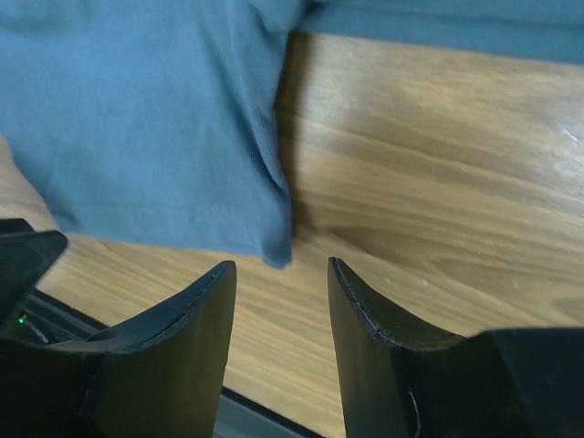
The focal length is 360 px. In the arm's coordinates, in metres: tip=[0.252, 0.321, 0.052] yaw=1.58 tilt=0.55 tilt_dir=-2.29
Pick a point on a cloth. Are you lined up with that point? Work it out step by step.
Cloth: at (139, 122)
Spot straight below the gripper: (305, 237)
Gap right in the image ≈ -0.083 m
Gap up in the image ≈ 0.048 m
Image right, in the arm's axes = (cos(yaw), sin(yaw)) = (cos(1.58), sin(1.58)) = (-0.009, 1.000)
Image up, in the arm's axes = (-sin(yaw), cos(yaw)) = (-1.000, -0.009)
Move = gap right * image right + gap up * image up = -0.083 * (-0.009, 1.000) + 0.048 * (-1.000, -0.009) = (-0.047, -0.083) m
Target = tip + move = (0.252, 0.321) + (-0.047, -0.083) = (0.205, 0.238) m
Length of the move = sqrt((-0.047)^2 + (-0.083)^2) = 0.095 m
Lined up (within 0.02 m)? 0.095 >= 0.02, so no
